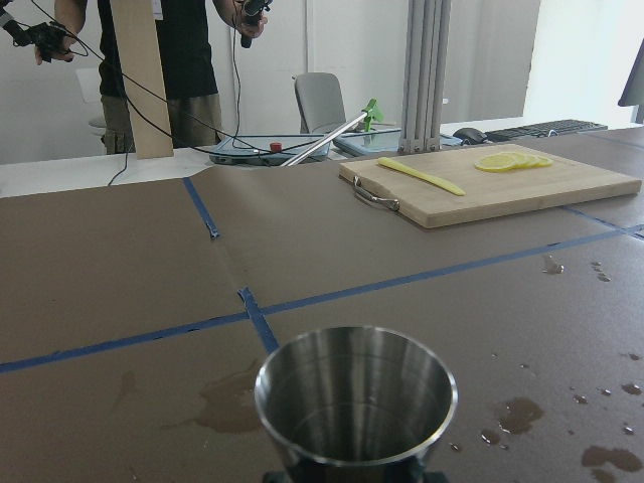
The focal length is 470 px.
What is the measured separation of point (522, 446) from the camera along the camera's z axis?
9.45 inches

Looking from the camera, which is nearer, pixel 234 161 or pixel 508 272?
pixel 508 272

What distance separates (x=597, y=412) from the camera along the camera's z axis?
0.260m

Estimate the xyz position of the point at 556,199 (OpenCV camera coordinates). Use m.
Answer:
(0.279, -0.053, 0.556)

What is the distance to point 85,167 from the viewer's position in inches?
45.15

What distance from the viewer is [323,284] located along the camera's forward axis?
15.66 inches

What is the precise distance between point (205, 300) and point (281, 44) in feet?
7.810

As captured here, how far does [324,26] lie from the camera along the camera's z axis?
253.0 centimetres

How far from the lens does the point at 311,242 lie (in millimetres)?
476

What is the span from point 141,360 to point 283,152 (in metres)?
0.872

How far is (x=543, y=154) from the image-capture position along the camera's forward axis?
72.7cm

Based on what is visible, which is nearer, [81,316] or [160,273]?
[81,316]

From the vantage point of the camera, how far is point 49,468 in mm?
231

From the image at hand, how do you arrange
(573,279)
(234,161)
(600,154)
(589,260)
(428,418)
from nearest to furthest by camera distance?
(428,418) → (573,279) → (589,260) → (600,154) → (234,161)

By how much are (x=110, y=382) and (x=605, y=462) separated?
27.8cm

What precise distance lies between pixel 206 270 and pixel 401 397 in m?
0.279

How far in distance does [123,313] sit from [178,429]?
0.455 ft

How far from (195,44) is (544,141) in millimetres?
1163

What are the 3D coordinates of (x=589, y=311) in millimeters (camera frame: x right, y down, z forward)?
(202, 51, 354)

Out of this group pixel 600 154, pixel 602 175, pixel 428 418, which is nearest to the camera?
pixel 428 418

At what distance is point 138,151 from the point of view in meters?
1.204

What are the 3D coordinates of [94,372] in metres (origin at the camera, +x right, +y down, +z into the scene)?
(-0.145, 0.082, 0.297)
